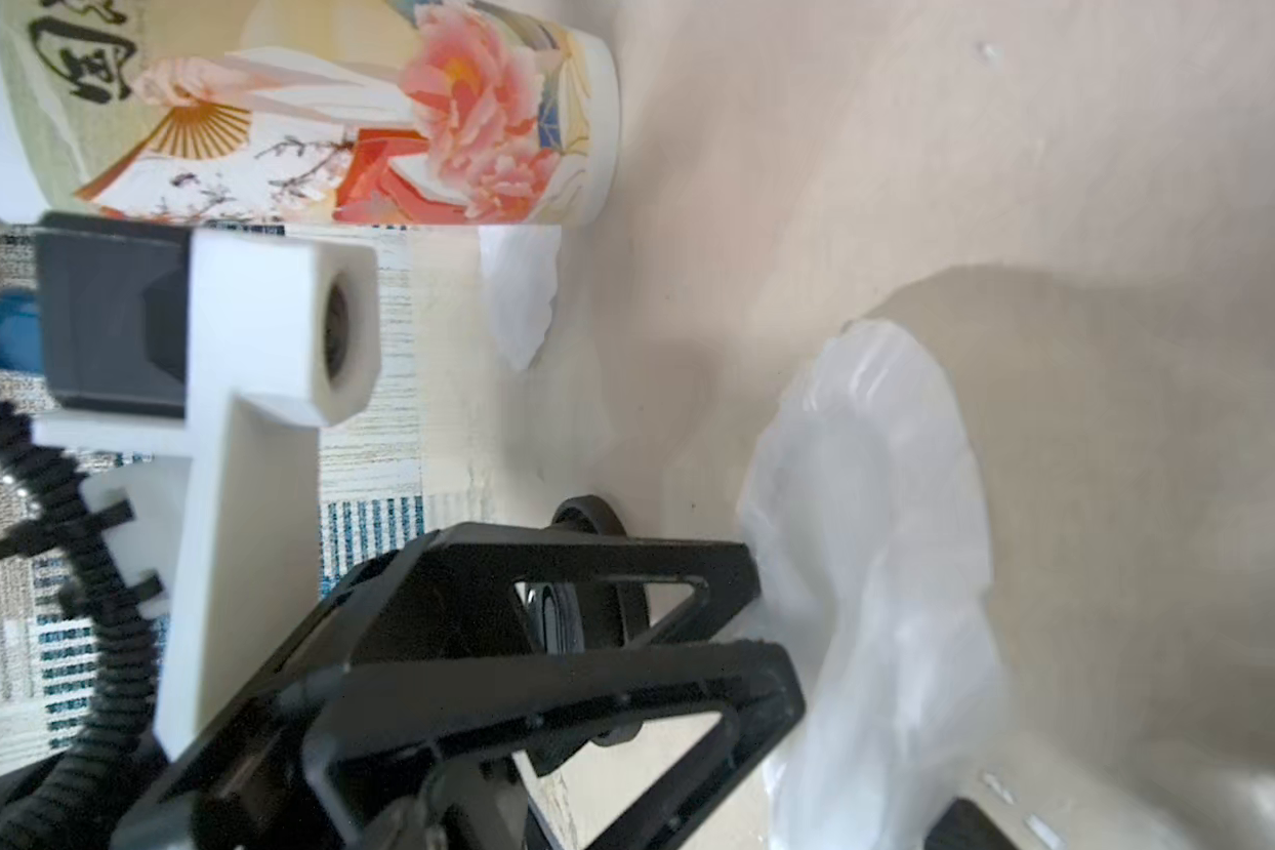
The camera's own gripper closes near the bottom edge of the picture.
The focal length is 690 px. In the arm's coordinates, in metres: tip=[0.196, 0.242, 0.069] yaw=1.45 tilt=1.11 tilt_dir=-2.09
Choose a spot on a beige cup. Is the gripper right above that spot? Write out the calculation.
Beige cup: pixel (134, 59)
Where the gripper would land: (972, 744)
Gap right in the image ≈ -0.134 m
Gap up in the image ≈ 0.128 m
Image right, in the arm's axes = (cos(yaw), sin(yaw)) = (cos(1.45), sin(1.45)) = (0.121, 0.993)
Image up, in the arm's axes = (-sin(yaw), cos(yaw)) = (-0.993, 0.121)
Move = gap right · image right + gap up · image up = -0.134 · (0.121, 0.993) + 0.128 · (-0.993, 0.121) = (-0.143, -0.118) m
Target = tip + move = (0.196, 0.242) + (-0.143, -0.118) = (0.053, 0.124) m
Length of the move = √((-0.143)² + (-0.118)²) = 0.185 m
Lined up (within 0.02 m)? 0.185 ≥ 0.02, so no
